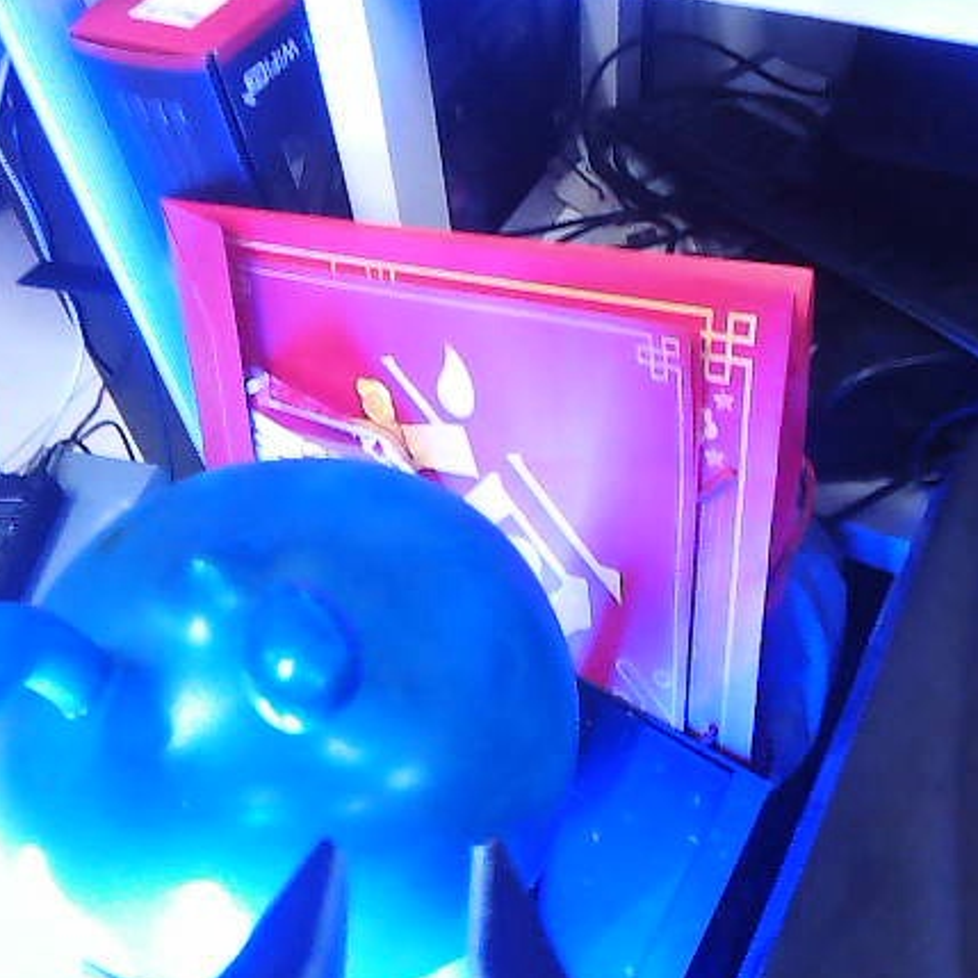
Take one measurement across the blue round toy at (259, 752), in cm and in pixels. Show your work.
Actual size ≈ 18.1 cm
Opposite edges: (46, 875), (540, 592)
Size in pixels = sqrt((540 - 46)^2 + (875 - 592)^2) = 569 px
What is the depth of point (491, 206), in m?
0.861
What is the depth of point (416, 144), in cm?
63.7
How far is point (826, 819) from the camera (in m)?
0.347
